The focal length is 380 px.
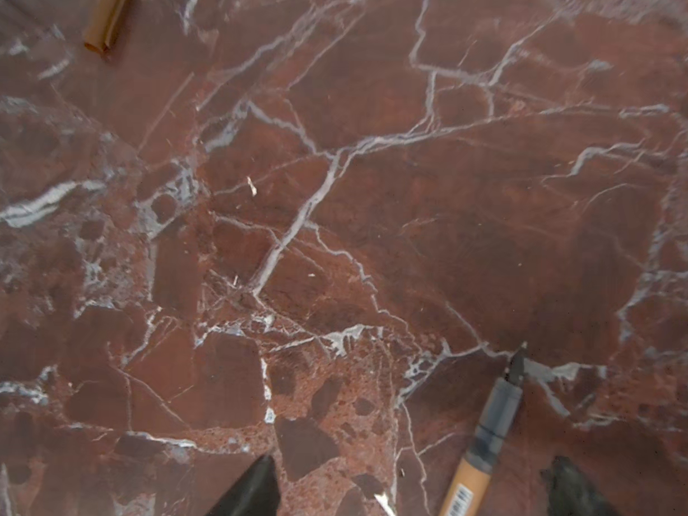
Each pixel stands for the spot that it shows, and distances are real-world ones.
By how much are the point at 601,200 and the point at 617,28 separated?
0.265 ft

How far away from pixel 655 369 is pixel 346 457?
125 millimetres

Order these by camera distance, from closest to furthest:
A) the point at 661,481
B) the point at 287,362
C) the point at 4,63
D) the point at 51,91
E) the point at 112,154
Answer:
the point at 661,481 < the point at 287,362 < the point at 112,154 < the point at 51,91 < the point at 4,63

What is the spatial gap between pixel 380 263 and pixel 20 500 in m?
0.22

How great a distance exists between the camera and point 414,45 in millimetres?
200

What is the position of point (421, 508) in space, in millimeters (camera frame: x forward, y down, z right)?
(144, 91, 31)

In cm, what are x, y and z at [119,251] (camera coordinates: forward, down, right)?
(24.9, -0.3, -12.9)

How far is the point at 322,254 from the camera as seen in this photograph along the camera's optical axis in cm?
19.1

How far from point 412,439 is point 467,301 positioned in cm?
5.7

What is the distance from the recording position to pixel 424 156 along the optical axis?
0.18m

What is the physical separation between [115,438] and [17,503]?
0.07 metres

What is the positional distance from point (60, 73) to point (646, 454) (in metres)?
0.42

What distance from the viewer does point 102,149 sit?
28.1 cm

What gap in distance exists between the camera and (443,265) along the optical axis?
164 mm

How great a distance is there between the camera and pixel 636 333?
125 mm

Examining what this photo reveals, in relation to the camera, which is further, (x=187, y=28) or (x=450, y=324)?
(x=187, y=28)

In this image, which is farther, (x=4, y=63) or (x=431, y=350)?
(x=4, y=63)

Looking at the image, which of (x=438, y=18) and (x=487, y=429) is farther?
(x=438, y=18)

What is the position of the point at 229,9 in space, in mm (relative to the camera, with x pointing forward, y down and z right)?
(268, -155, -73)

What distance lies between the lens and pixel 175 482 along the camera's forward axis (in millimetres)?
192

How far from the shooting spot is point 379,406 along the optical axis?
0.526ft

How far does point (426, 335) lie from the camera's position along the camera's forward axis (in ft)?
0.52

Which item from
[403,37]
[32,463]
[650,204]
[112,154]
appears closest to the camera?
[650,204]
